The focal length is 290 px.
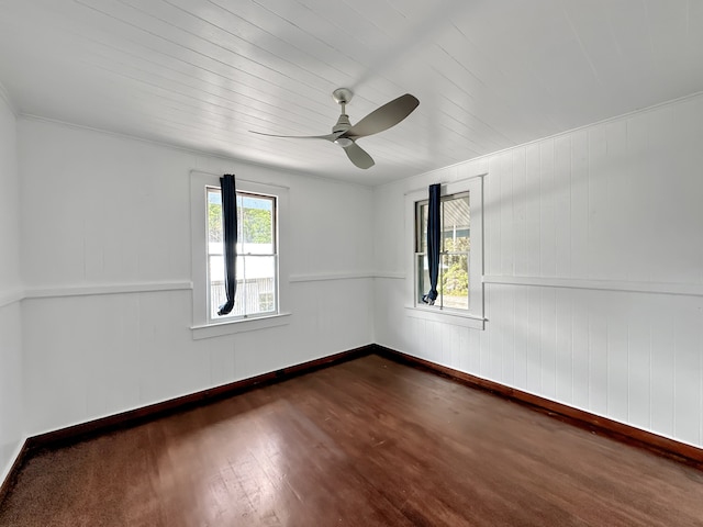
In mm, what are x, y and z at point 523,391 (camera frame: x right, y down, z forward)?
(1755, 1307, 3002)

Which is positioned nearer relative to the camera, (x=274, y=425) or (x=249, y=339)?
(x=274, y=425)

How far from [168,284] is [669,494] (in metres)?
4.06

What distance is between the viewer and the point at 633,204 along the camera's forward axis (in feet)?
7.72

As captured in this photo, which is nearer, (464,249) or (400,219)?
(464,249)

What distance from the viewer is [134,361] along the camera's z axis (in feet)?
8.81

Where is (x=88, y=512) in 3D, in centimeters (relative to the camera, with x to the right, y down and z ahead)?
(-152, 144, 170)

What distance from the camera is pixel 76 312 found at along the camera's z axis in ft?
8.04

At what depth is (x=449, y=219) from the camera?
3707mm

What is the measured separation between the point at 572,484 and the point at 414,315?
2379 mm

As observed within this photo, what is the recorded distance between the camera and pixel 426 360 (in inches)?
155

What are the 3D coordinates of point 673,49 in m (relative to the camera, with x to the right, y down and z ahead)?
(1.75, -1.16, 1.60)

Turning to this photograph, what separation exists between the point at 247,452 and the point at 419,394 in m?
1.77

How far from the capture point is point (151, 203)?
110 inches

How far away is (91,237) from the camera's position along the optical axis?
8.21 ft

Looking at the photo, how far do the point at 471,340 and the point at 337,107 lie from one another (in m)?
2.86

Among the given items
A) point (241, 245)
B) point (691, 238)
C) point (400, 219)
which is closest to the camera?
point (691, 238)

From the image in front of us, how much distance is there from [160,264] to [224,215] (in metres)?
0.77

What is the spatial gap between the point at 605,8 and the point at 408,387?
330 cm

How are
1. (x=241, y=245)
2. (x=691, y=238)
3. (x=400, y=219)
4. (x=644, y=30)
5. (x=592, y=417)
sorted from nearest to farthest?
1. (x=644, y=30)
2. (x=691, y=238)
3. (x=592, y=417)
4. (x=241, y=245)
5. (x=400, y=219)

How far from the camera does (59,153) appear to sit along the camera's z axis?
2.38 metres

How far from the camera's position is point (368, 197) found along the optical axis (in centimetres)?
467
